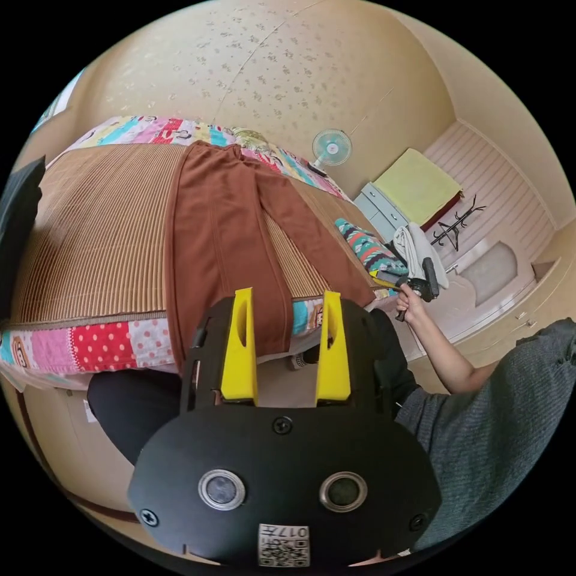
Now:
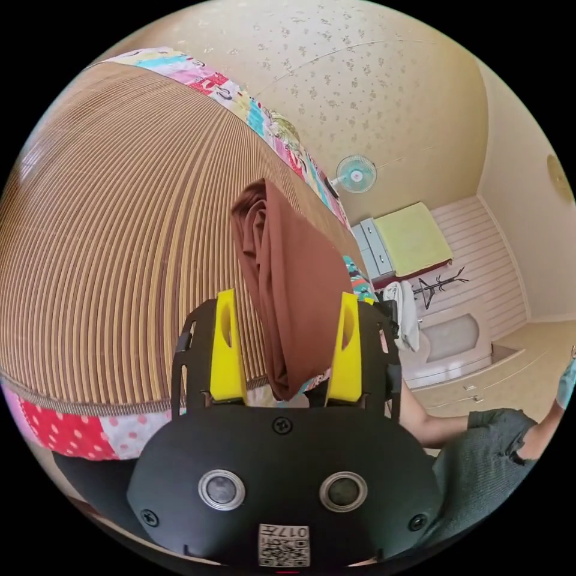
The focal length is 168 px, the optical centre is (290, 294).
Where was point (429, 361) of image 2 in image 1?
[478, 304]
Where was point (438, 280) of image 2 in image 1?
[457, 217]
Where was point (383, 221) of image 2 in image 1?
[382, 180]
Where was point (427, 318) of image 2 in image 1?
[461, 260]
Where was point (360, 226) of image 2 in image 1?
[362, 194]
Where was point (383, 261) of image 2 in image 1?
[396, 218]
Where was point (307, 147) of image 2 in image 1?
[279, 144]
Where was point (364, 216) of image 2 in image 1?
[362, 183]
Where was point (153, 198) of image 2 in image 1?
[157, 219]
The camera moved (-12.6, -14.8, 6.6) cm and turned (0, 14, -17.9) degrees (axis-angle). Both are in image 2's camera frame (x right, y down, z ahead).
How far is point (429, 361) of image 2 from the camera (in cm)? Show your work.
In image 1: (478, 304)
Lens distortion: too large to triangulate
Depth by eye ≈ 202.1 cm
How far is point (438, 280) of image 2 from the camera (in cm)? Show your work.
In image 1: (457, 217)
Lens distortion: too large to triangulate
Depth by eye ≈ 200.9 cm
